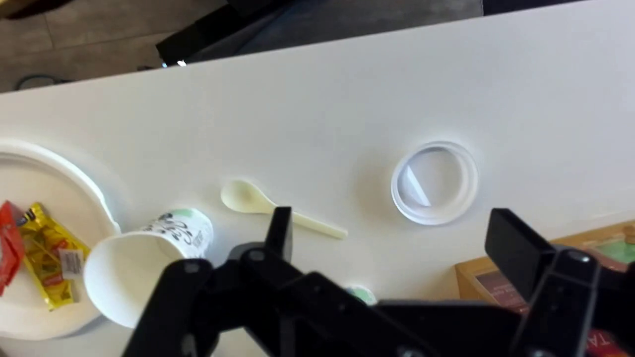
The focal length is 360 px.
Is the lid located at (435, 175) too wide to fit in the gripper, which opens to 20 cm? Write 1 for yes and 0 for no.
0
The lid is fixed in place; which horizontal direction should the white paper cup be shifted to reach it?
right
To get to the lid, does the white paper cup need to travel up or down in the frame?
up
